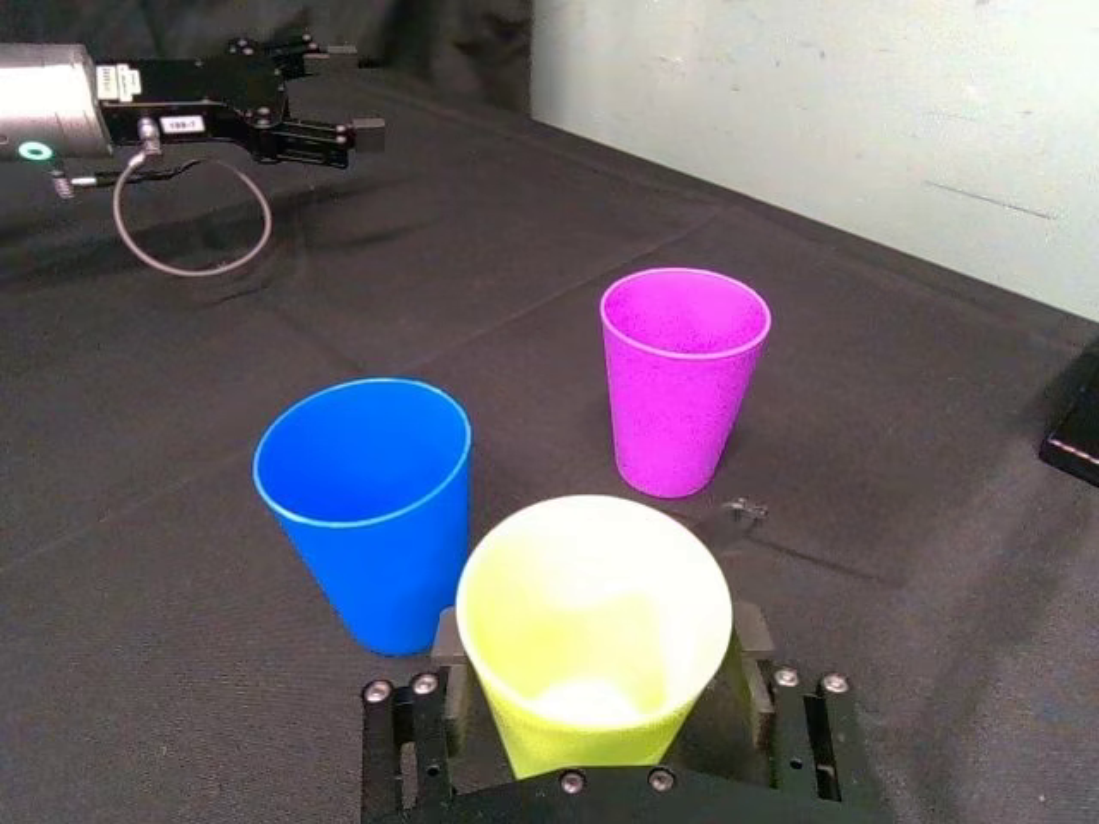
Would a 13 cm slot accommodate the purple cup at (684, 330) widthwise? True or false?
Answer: true
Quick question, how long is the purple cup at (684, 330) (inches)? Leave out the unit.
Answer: 3.8
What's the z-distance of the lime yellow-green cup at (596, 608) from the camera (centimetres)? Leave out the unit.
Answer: 18.5
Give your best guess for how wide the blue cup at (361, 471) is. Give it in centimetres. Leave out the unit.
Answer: 5.6
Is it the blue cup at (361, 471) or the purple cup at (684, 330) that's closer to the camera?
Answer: blue cup
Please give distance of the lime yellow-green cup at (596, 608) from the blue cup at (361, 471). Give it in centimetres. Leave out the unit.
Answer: 10.4
